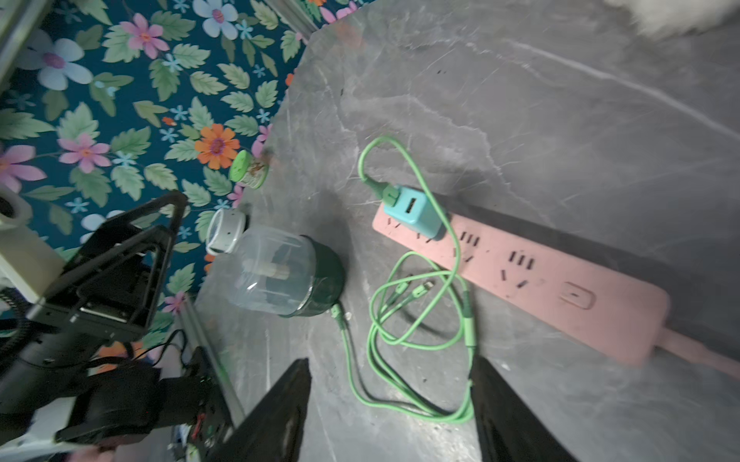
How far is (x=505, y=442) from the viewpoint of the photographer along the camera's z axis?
0.239 ft

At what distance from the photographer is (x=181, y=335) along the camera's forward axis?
23.73 inches

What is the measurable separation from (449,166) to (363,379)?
9.00 inches

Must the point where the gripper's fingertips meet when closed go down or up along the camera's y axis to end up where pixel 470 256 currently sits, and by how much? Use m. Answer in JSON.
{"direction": "up", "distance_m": 0.027}

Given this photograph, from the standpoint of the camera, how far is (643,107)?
0.624ft

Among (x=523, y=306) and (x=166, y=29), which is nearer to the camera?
(x=523, y=306)

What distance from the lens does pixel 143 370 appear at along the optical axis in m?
0.376

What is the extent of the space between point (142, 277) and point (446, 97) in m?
0.357

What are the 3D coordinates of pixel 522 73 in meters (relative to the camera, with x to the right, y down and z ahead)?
(0.142, -0.142, 0.262)

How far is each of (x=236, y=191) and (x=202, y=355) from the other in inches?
14.89

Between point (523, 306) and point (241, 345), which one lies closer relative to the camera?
point (523, 306)

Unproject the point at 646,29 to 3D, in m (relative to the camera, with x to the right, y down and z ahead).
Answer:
(0.207, -0.143, 0.202)

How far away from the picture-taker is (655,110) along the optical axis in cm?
18.5

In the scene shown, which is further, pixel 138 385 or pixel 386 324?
pixel 138 385

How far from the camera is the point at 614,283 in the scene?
0.152 meters

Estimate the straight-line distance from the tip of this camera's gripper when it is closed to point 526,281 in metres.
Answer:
0.128

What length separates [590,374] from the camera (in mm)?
164

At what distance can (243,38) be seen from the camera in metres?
0.630

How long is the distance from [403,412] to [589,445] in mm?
133

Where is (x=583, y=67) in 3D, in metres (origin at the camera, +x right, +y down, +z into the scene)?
(0.176, -0.128, 0.227)

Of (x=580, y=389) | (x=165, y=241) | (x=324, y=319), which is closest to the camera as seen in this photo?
(x=580, y=389)

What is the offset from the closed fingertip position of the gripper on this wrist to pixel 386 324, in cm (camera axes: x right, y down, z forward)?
(0.5, 4.7, 17.5)

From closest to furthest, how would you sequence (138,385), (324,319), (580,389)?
(580,389) → (324,319) → (138,385)

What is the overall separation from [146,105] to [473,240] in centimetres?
70.5

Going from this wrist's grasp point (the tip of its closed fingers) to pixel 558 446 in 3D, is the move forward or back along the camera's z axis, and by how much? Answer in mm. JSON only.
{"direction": "back", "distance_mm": 35}

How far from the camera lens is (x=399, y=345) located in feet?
0.831

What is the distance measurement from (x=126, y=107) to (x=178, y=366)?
515 mm
